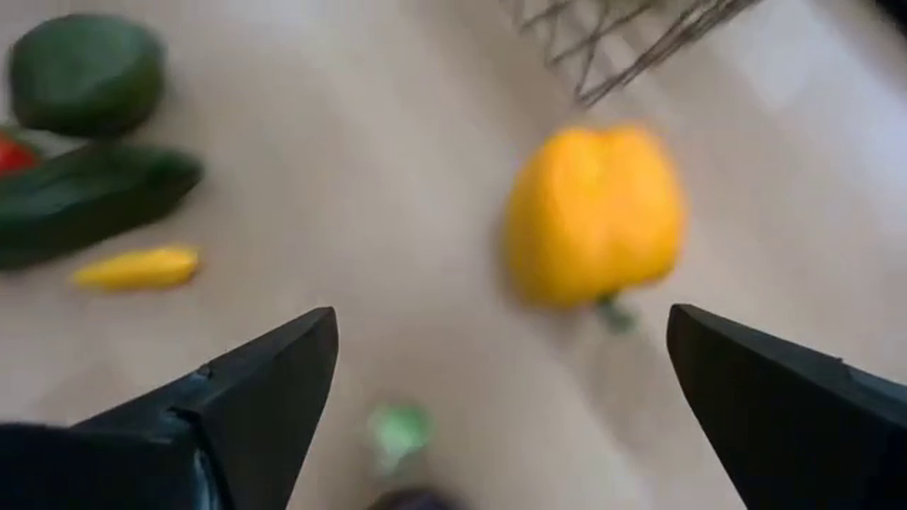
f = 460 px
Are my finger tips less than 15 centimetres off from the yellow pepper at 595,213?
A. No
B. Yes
B
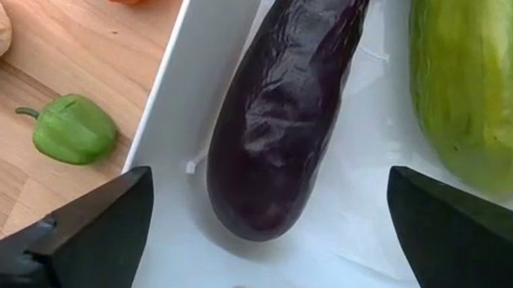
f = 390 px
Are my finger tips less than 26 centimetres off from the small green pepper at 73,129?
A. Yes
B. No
A
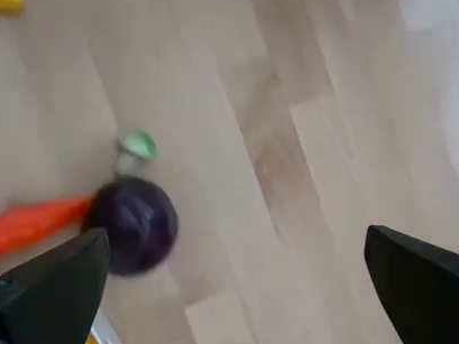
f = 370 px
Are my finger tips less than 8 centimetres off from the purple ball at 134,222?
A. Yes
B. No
B
